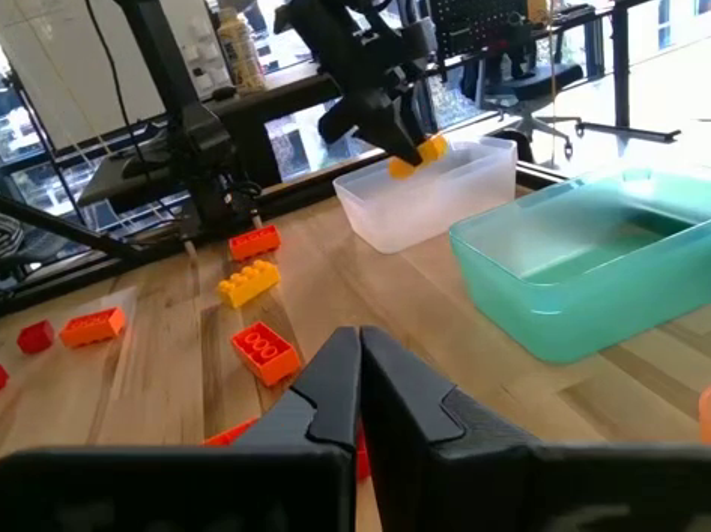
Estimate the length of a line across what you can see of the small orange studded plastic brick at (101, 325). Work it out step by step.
Physical size ≈ 7.2 cm
Endpoints: (61, 336), (125, 320)
Size in the image = sqrt((125 - 61)^2 + (336 - 320)^2) = 66 px
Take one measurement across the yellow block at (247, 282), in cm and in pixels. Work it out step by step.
Physical size ≈ 6.9 cm
Endpoints: (221, 299), (275, 266)
Size in the image = sqrt((275 - 221)^2 + (299 - 266)^2) = 63 px
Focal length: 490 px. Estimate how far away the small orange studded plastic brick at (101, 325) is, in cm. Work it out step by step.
Distance = focal length * physical size / size in the image = 490 * 7.2 / 66 = 53.5 cm
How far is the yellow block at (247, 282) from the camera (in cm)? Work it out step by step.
Distance = focal length * physical size / size in the image = 490 * 6.9 / 63 = 53.7 cm
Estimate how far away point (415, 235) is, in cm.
52.5
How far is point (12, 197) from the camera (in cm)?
66.8
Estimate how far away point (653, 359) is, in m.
0.298
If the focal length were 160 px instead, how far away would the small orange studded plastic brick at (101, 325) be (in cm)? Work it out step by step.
Distance = focal length * physical size / size in the image = 160 * 7.2 / 66 = 17.5 cm
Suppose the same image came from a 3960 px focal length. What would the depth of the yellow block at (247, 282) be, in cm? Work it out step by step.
Distance = focal length * physical size / size in the image = 3960 * 6.9 / 63 = 433.7 cm
